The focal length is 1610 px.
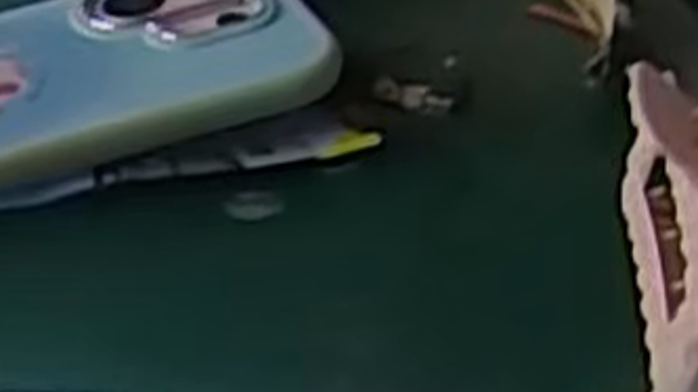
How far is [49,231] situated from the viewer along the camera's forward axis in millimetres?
407

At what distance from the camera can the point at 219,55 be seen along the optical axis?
1.441 ft

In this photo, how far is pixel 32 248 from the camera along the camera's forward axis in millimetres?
408

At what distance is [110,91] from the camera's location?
43.1 cm

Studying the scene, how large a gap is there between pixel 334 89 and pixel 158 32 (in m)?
0.054

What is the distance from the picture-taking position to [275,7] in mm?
456

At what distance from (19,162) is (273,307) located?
0.253 feet

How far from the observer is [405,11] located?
537 millimetres

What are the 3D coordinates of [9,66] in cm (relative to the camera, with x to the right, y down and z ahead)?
(-9.2, -3.5, 43.1)

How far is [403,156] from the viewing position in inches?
17.48

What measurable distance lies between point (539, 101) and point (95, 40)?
0.126m

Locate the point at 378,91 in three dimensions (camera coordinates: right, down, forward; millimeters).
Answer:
(8, -29, 447)

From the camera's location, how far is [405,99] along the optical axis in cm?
44.6

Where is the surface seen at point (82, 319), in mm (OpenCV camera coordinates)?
(-69, 32, 416)

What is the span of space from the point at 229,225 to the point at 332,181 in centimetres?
3.5

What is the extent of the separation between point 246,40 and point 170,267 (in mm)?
69

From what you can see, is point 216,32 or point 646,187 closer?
point 646,187

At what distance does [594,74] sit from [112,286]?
0.152m

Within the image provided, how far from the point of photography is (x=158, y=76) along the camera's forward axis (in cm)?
43.3
